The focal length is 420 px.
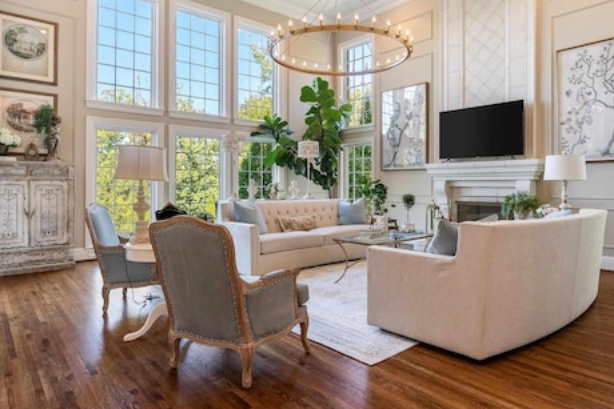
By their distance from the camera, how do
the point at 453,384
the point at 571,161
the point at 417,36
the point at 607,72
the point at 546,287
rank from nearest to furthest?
the point at 453,384, the point at 546,287, the point at 571,161, the point at 607,72, the point at 417,36

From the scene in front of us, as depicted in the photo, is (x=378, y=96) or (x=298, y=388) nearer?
(x=298, y=388)

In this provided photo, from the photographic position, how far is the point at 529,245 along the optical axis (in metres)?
2.53

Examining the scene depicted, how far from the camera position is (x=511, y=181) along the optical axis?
19.8 ft

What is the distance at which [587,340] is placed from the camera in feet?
9.37

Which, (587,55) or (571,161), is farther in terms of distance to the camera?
(587,55)

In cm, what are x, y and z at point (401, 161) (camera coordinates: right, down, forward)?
(177, -80, 773)

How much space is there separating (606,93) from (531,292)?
394 cm

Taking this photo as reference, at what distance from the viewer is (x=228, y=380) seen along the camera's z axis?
247 cm

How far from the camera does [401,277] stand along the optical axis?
2.89 metres

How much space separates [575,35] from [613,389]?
5014 millimetres

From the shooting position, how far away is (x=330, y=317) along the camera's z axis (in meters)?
3.46

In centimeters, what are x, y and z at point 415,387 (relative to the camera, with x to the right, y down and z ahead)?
(59, 98, 227)

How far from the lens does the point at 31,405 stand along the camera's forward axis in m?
2.25

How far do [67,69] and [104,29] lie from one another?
89 centimetres

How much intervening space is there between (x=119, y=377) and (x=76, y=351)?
61cm

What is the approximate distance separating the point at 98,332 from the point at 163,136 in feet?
14.3

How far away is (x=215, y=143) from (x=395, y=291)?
561 cm

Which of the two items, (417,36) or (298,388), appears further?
(417,36)

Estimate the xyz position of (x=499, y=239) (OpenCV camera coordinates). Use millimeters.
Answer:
(1136, 203, 2405)

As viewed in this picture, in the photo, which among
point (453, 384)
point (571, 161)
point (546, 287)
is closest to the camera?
point (453, 384)

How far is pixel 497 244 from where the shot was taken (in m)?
2.41

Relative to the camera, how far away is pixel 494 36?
20.4 ft
